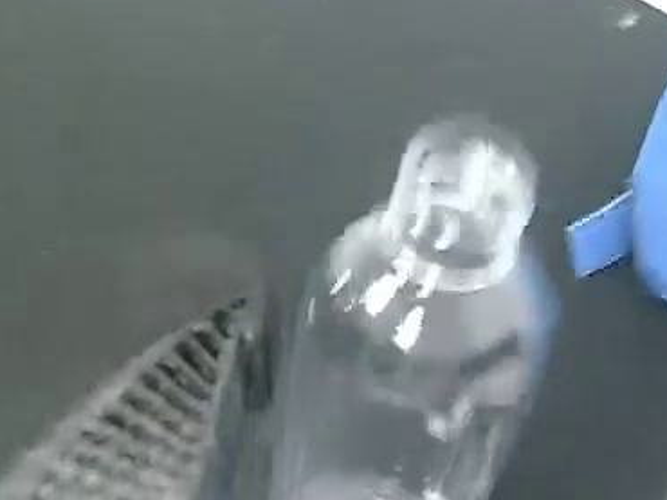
Could you estimate how much farther the surface at (x=529, y=114) is from the camera than the surface at (x=24, y=387) (centimetres)?
Answer: approximately 8.4 centimetres
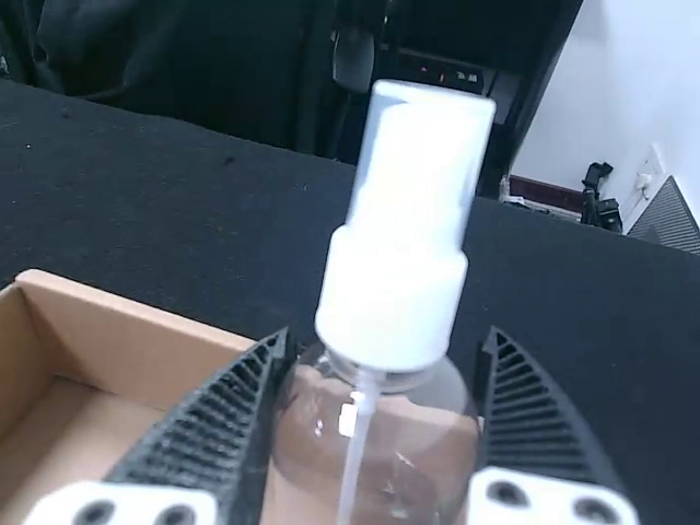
Could you estimate how much farther the surface at (x=607, y=112) is from the camera than the surface at (x=173, y=505) (centimetres)?
Answer: approximately 109.8 centimetres
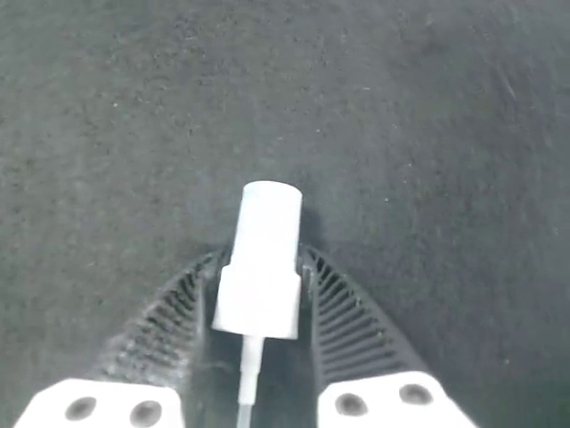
Could you estimate how much farther the surface at (x=173, y=51) is from the camera than the surface at (x=168, y=296) (centimetres)?
Answer: approximately 4.0 centimetres
